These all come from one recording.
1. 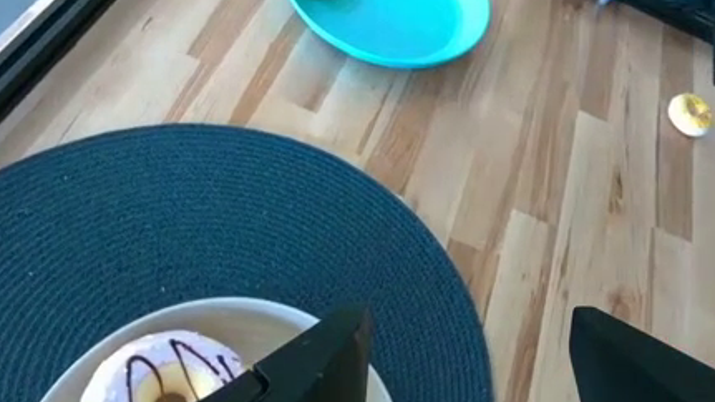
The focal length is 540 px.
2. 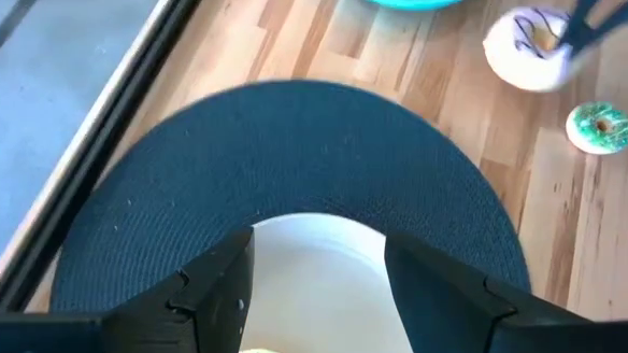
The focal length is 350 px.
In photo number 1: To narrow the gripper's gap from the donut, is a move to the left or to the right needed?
left

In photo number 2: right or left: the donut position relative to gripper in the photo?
right

